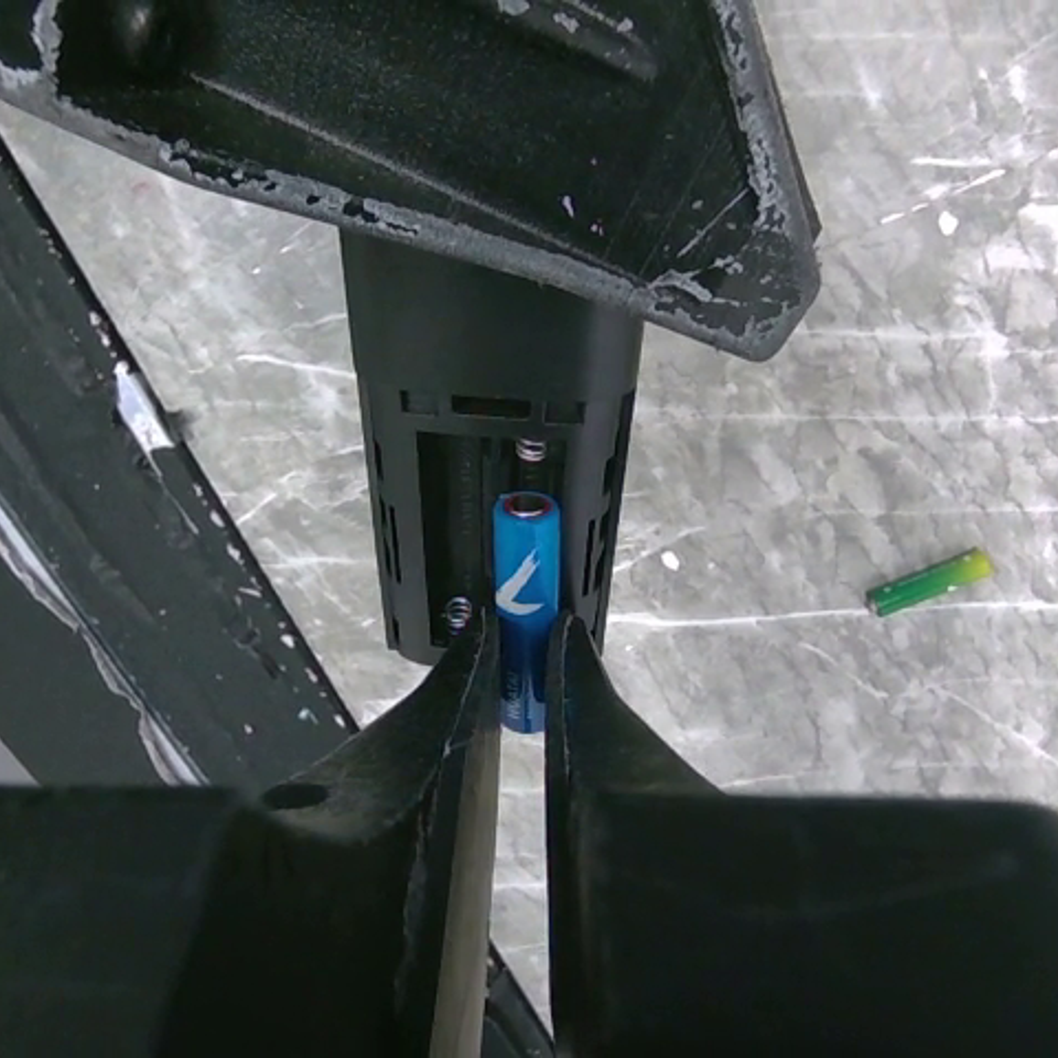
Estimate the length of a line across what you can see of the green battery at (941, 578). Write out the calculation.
Real size ~ 4.7 cm
Endpoints: (868, 608), (989, 559)
Apparent size = sqrt((989 - 868)**2 + (608 - 559)**2) = 131 px
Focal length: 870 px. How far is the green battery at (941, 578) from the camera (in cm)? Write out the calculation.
Depth = focal length * real size / apparent size = 870 * 4.7 / 131 = 31.2 cm
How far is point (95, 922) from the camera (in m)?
0.031
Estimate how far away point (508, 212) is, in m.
0.093
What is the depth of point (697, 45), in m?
0.083
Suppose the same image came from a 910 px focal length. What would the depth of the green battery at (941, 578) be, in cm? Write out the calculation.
Depth = focal length * real size / apparent size = 910 * 4.7 / 131 = 32.6 cm
